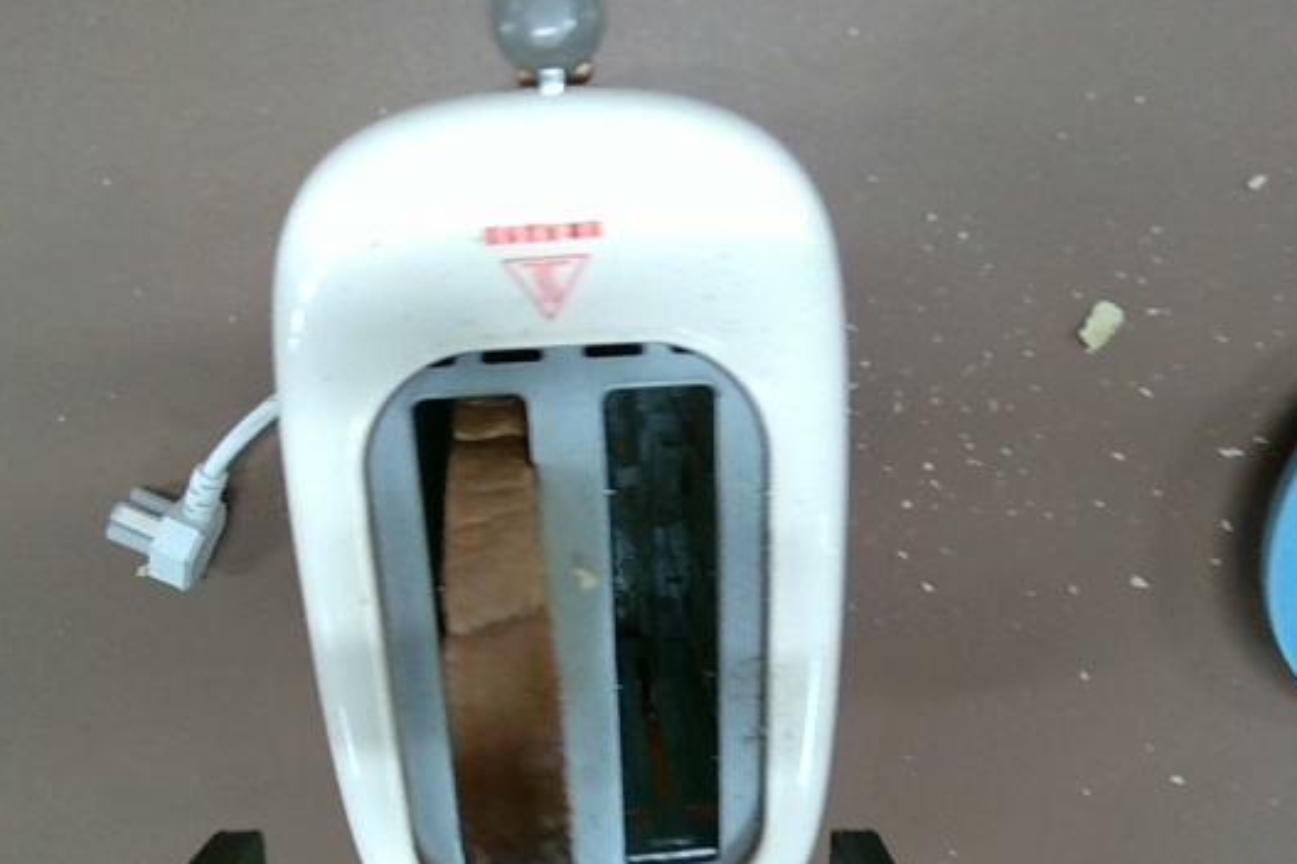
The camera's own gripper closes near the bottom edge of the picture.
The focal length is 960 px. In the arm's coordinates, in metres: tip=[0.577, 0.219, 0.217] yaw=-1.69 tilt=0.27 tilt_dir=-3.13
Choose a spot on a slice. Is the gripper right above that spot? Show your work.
Slice: pixel (505, 680)
Going straight down, the gripper lands at: (551, 851)
Error right in the image ~ -0.007 m
Error up in the image ~ 0.030 m
Image right, in the arm's axes = (cos(yaw), sin(yaw)) = (cos(-1.69), sin(-1.69)) = (-0.119, -0.993)
Image up, in the arm's axes = (-sin(yaw), cos(yaw)) = (0.993, -0.119)
Move = error right * image right + error up * image up = -0.007 * (-0.119, -0.993) + 0.030 * (0.993, -0.119) = (0.031, 0.003) m
Target = tip + move = (0.577, 0.219) + (0.031, 0.003) = (0.608, 0.222) m
Length of the move = sqrt(0.031**2 + 0.003**2) = 0.031 m
Lined up (within 0.02 m)? 0.031 >= 0.02, so no
